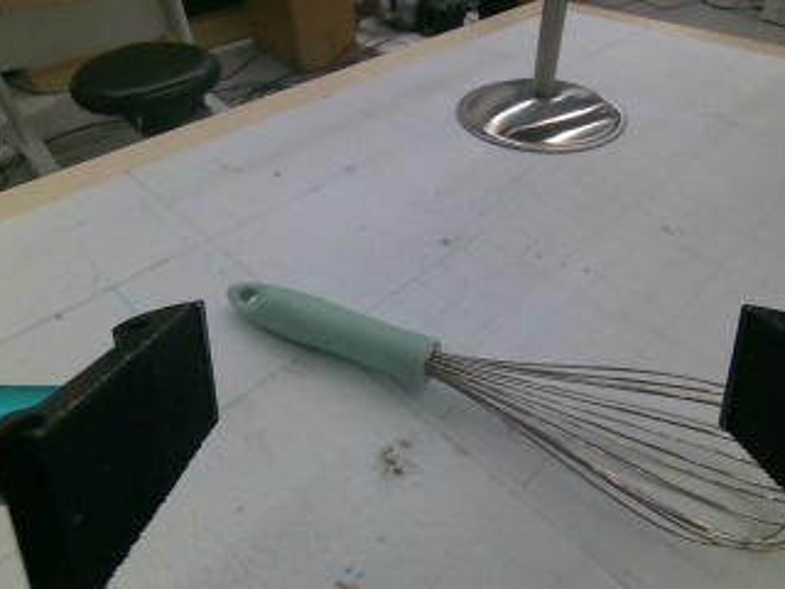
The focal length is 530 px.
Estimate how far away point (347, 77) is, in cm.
56.3
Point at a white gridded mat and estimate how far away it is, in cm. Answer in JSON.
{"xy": [754, 185], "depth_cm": 39.0}
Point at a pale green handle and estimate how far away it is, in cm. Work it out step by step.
Pixel: (337, 332)
Edges: (321, 350), (339, 305)
Size in pixels = √((339 - 321)² + (350 - 305)²) = 48 px
True size ≈ 2.5 cm
Distance from the camera = focal length × true size / size in pixels = 530 × 2.5 / 48 = 27.6 cm
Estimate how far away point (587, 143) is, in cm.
43.4
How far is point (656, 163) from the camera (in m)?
0.41
